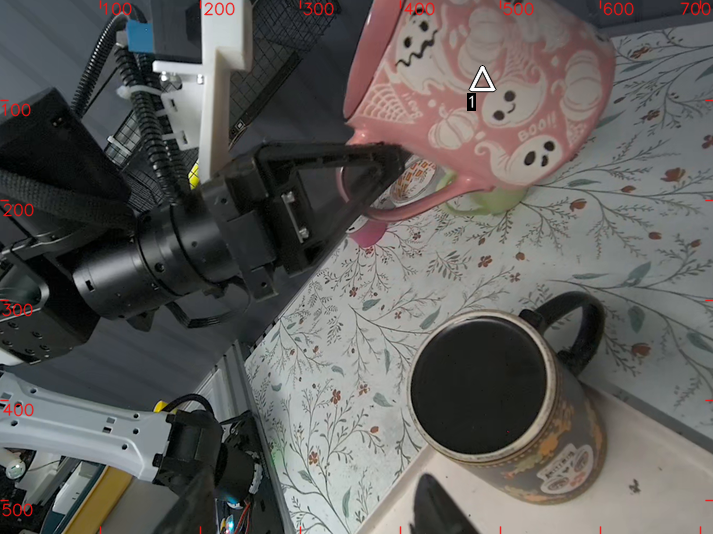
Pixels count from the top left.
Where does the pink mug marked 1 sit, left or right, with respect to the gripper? Right.
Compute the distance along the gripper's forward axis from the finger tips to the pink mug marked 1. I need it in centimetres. 12.5 cm.
